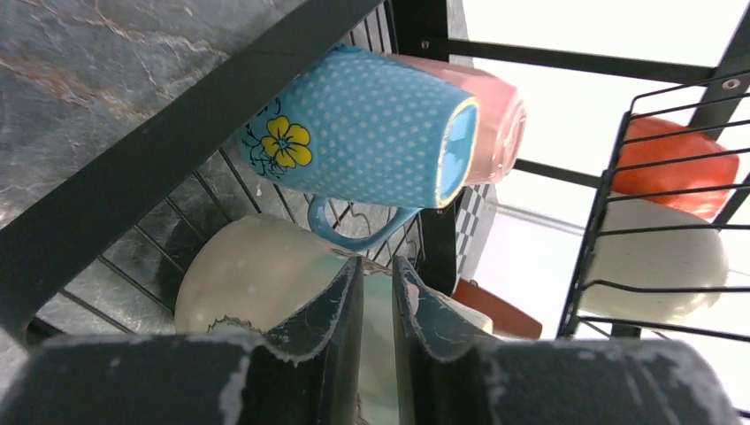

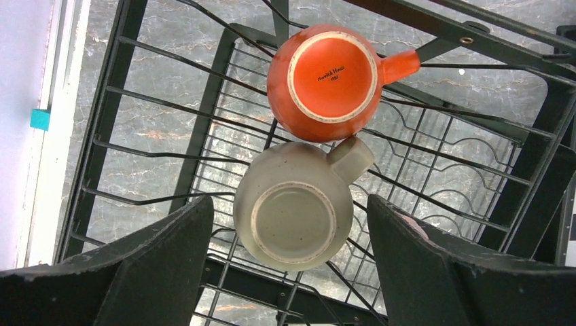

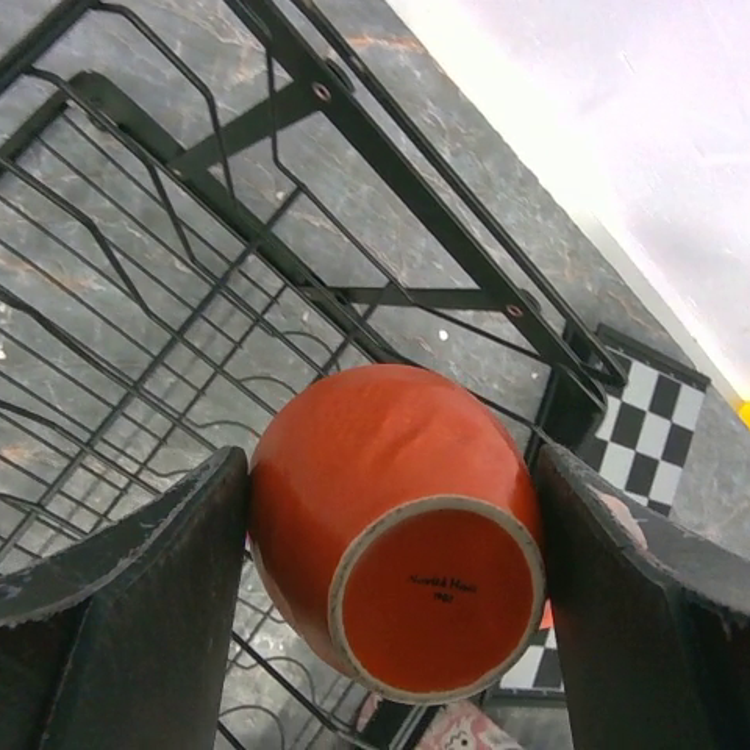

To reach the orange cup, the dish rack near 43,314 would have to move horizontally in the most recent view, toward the right.
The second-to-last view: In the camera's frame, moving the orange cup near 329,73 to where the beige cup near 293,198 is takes 1.5 centimeters left, 5.5 centimeters down and 0.8 centimeters forward.
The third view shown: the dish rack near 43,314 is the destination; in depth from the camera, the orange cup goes farther
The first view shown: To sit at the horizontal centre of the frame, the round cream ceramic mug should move right.
